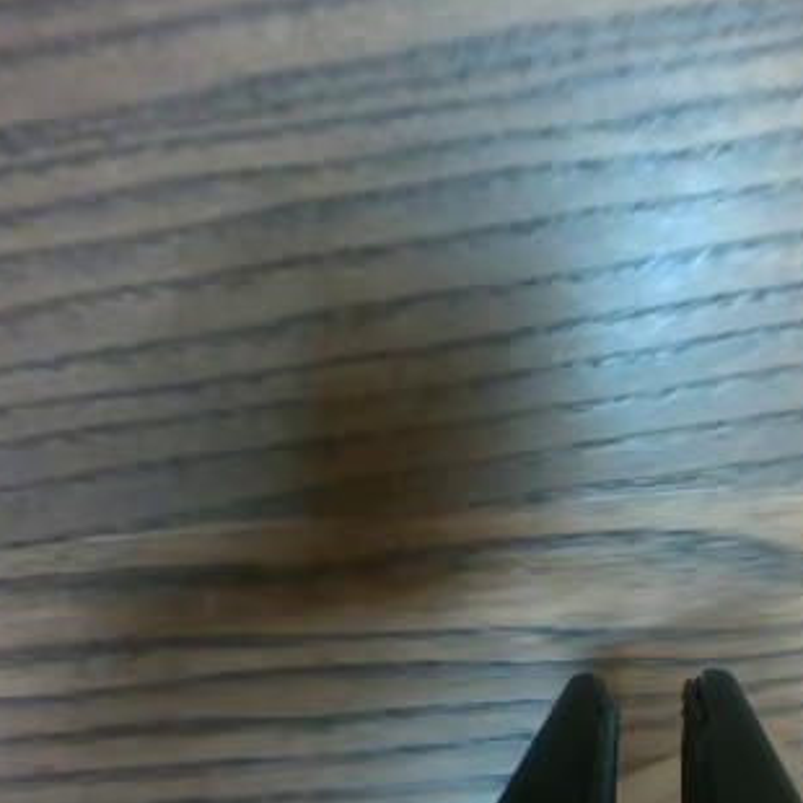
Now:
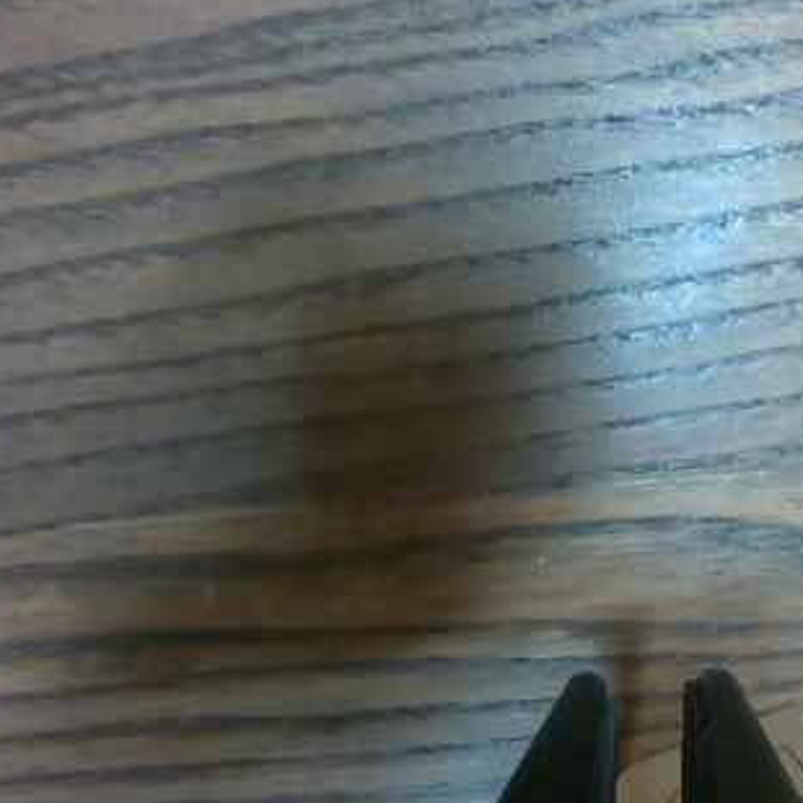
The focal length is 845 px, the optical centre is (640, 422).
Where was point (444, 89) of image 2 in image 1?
[430, 137]
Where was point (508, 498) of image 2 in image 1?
[488, 512]
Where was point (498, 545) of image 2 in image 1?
[478, 556]
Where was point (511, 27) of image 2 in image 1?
[492, 81]
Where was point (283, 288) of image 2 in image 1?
[281, 319]
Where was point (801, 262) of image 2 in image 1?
[760, 295]
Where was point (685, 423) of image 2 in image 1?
[652, 442]
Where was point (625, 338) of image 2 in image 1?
[597, 364]
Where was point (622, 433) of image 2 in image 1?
[595, 452]
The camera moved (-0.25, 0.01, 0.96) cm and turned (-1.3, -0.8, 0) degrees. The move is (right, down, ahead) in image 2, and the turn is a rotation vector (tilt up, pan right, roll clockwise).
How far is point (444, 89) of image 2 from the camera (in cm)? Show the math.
Same point in image 1: (430, 137)
Lens distortion: small
With the camera's turn undone = (430, 137) rotated by (1.3, 0.8, 0) degrees = (441, 116)
Parallax in y = 116 − 89 = 27 px
Pixels from centre = 116 − 422 = -306 px
Depth = (focal length × move down − pixels from centre × move ahead) / parallax = (845 × 0.01 − (-306) × 0.96) / 27 = (8.45 − (-293.76)) / 27 = 302.21 / 27 = 11.2 cm
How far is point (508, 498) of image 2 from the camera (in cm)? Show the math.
Same point in image 1: (488, 512)
Lens distortion: small
With the camera's turn undone = (488, 512) rotated by (1.3, 0.8, 0) degrees = (500, 492)
Parallax in x = 500 − 508 = -8 px, too small to triangulate
Depth ≈ 11.5 cm
